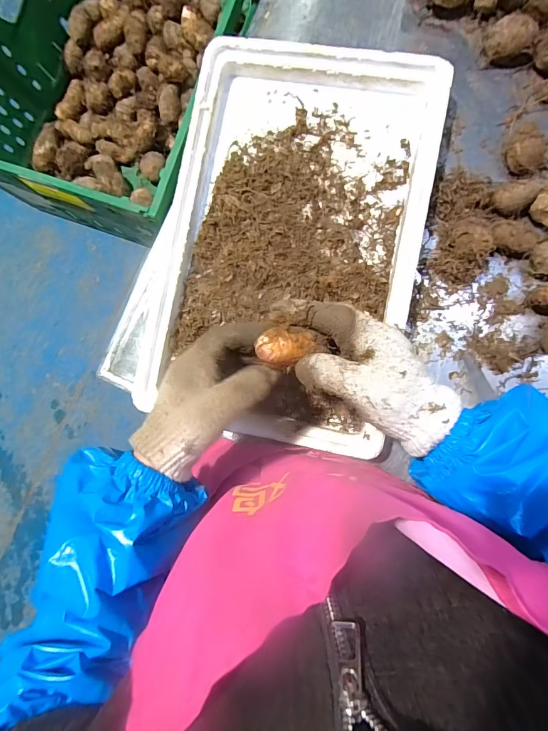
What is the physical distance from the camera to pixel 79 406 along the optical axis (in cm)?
129.9

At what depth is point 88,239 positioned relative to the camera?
4.365 ft

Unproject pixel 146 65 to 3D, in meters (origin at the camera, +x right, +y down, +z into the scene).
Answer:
(-0.225, -0.529, 0.676)

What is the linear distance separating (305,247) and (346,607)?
38.6 cm

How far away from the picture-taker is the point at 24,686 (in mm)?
242

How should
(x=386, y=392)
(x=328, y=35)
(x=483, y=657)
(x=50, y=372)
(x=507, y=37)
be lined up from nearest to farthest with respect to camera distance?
(x=483, y=657)
(x=386, y=392)
(x=507, y=37)
(x=328, y=35)
(x=50, y=372)

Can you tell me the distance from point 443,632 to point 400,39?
62.5 cm

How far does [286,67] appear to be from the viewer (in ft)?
1.514

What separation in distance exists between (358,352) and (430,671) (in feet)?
0.696

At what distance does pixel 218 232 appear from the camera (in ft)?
1.582

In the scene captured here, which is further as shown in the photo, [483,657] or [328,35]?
[328,35]

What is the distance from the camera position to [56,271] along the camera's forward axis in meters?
1.350

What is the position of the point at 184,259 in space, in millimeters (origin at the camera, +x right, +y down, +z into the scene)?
(-111, -131, 473)

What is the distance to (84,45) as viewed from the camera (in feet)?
2.186

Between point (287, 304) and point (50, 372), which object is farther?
point (50, 372)

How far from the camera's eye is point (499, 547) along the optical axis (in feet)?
0.784

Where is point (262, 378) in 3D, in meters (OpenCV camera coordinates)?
(-0.010, 0.011, 0.323)

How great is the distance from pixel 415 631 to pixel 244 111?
556 millimetres

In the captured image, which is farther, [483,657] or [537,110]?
[537,110]

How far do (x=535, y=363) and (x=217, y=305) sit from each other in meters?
0.389

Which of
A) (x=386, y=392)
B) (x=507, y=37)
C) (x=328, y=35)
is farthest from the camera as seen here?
(x=328, y=35)

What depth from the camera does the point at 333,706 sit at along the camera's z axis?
15.2 cm

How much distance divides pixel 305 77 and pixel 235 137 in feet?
0.359
